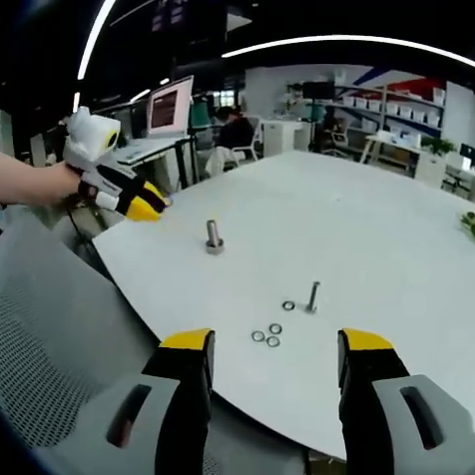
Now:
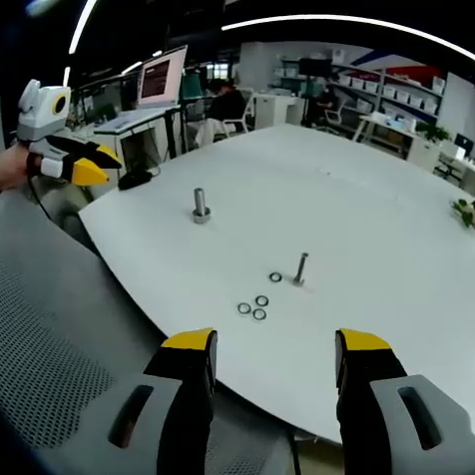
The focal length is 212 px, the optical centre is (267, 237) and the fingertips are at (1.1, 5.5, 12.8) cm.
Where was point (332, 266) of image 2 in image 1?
[344, 292]
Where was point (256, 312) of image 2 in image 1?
[270, 340]
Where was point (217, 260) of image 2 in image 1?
[230, 290]
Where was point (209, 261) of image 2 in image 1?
[223, 291]
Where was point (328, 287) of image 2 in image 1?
[340, 313]
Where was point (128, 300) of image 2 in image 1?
[142, 327]
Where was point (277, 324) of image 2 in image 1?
[290, 351]
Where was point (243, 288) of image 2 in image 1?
[258, 317]
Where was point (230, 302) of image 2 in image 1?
[244, 330]
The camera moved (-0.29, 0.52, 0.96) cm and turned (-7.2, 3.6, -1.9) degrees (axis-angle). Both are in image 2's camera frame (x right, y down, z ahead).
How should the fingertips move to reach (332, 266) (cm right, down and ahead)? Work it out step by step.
In image 1: (344, 292)
Lens distortion: small
Corrected for the turn = (344, 292) rotated by (7.2, -3.6, 1.9) degrees = (326, 266)
Shift in x = 326 - 332 = -6 px, too small to triangulate
Estimated depth: about 33.4 cm
Right of the camera: about 10.7 cm
Down from the camera: about 4.8 cm
Offset = (right, down, depth) - fingertips = (10.7, 4.8, 33.4) - (1.1, 5.5, 12.8) = (9.6, -0.7, 20.6) cm
Is that point where the fingertips would close? no
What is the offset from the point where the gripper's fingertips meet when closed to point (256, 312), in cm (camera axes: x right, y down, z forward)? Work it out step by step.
In image 1: (270, 340)
Lens distortion: small
Corrected for the turn = (270, 340) rotated by (7.2, -3.6, 1.9) degrees = (254, 309)
Shift in y = 309 - 312 = -3 px, too small to triangulate
Estimated depth: about 26.6 cm
Right of the camera: about -1.4 cm
Down from the camera: about 9.9 cm
Offset = (right, down, depth) - fingertips = (-1.4, 9.9, 26.6) - (1.1, 5.5, 12.8) = (-2.5, 4.4, 13.8) cm
Is that point where the fingertips would close? no
